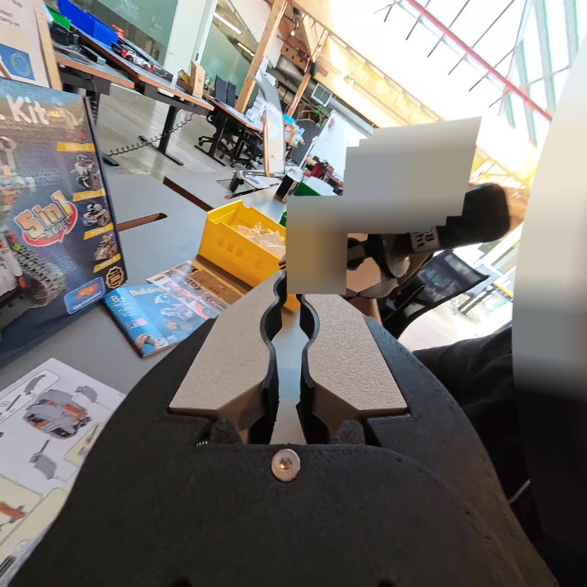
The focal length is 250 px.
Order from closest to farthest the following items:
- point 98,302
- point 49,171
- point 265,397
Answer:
point 265,397, point 49,171, point 98,302

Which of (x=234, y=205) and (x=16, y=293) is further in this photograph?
(x=234, y=205)

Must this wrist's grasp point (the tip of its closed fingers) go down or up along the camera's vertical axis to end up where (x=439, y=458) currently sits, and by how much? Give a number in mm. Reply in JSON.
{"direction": "down", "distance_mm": 51}

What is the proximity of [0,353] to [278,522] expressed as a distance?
1.054 feet

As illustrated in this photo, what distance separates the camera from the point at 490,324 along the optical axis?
4.575 meters

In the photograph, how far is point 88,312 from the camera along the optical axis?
1.073 ft

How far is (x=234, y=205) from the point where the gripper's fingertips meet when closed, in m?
0.552

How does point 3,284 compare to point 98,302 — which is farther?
point 98,302

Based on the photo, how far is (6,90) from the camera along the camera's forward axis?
0.197m

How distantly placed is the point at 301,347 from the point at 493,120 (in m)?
6.800

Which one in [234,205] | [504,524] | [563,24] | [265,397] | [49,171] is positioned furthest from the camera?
[563,24]

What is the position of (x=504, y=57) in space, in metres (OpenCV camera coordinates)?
(4.092, -4.572, 4.773)

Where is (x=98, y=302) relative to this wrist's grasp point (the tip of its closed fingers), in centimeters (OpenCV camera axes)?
(-27.3, 2.7, 19.2)

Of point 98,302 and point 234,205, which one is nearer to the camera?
point 98,302

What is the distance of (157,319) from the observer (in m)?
0.373

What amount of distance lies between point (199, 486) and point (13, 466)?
277mm

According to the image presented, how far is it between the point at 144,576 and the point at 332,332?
2.73 inches

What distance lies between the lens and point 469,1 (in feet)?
14.624

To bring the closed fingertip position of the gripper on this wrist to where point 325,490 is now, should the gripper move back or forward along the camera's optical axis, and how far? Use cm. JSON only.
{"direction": "back", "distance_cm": 10.6}

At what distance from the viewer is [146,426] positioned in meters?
0.061

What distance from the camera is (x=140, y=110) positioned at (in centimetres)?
388.0

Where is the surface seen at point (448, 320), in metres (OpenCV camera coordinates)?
(2.726, 0.481, 4.326)

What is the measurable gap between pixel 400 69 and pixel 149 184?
644.2 cm

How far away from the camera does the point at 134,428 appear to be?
2.38 inches

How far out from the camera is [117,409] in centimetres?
6.5

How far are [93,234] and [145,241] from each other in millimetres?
214

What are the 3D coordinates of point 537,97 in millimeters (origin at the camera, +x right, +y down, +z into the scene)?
(4705, -3778, 4759)
